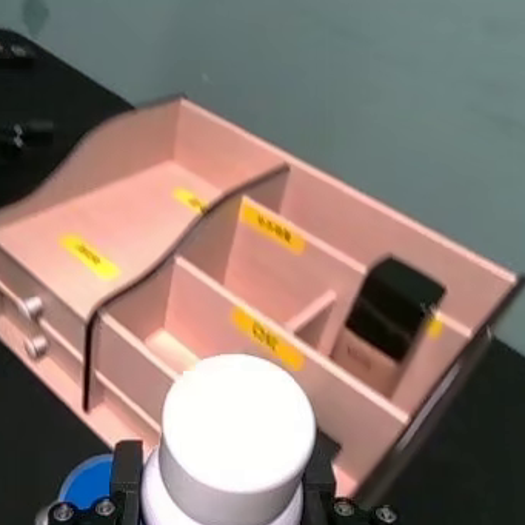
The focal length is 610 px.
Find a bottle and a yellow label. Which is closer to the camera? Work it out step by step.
Bottle: pixel (220, 484), depth: about 12.4 cm
Yellow label: pixel (248, 325), depth: about 34.2 cm
Depths: 12.4 < 34.2
Closer: bottle
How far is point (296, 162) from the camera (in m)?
0.417
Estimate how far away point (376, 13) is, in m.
0.502
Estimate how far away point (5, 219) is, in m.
0.397
